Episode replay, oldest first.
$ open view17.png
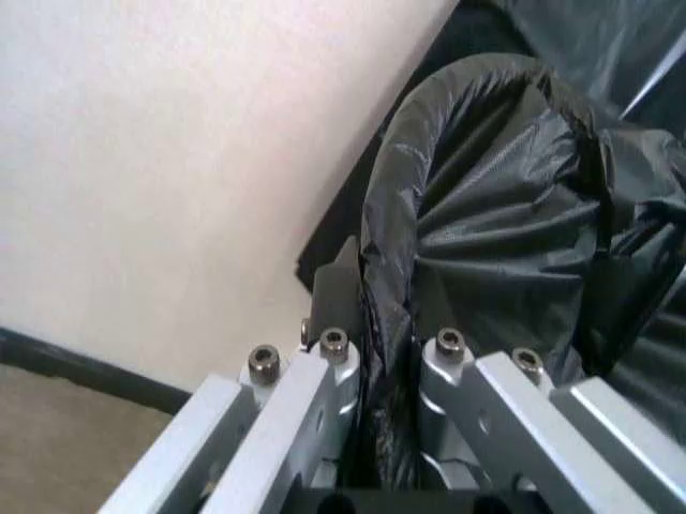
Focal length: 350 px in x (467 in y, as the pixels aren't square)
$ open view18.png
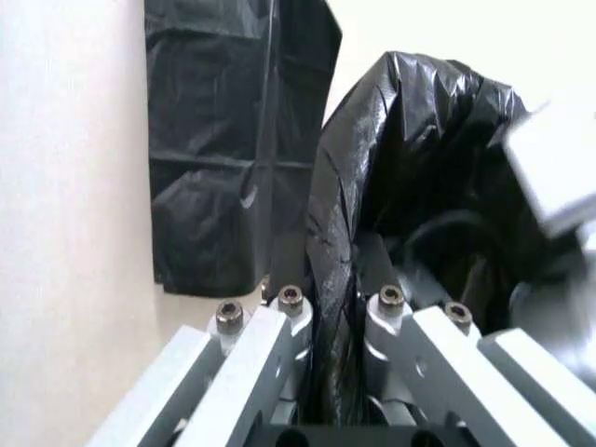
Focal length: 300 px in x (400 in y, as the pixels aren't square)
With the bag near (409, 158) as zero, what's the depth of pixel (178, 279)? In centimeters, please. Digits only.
25.4

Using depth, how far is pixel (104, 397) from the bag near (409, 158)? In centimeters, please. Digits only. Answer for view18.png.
53.3

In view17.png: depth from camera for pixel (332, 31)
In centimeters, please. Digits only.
29.6

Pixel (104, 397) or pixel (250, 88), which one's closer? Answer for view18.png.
pixel (250, 88)

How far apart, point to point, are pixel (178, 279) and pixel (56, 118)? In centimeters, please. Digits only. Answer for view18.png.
20.1

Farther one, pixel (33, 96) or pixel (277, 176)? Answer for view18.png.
pixel (277, 176)

